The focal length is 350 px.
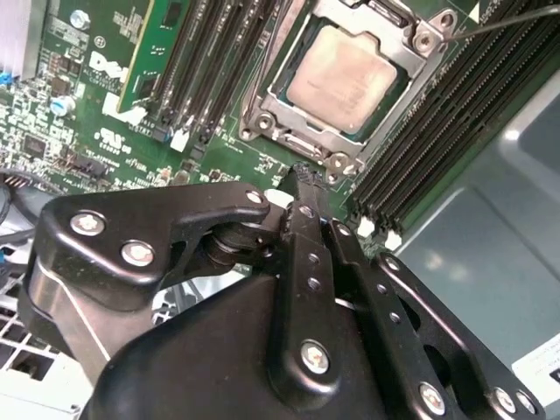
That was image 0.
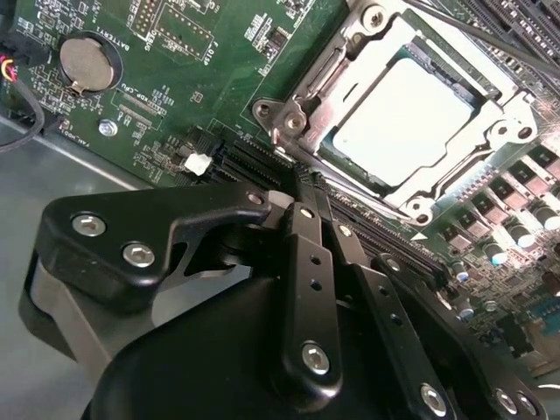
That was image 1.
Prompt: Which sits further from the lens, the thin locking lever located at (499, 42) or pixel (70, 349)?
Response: The thin locking lever located at (499, 42)

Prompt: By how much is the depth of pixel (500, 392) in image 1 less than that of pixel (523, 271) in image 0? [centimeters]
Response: 6.6 cm

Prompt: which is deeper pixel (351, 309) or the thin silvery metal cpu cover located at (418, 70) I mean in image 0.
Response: The thin silvery metal cpu cover located at (418, 70)

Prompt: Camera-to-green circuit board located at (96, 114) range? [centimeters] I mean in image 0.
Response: 18.5 cm

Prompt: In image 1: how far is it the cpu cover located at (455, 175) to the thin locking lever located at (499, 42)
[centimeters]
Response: 5.4 cm

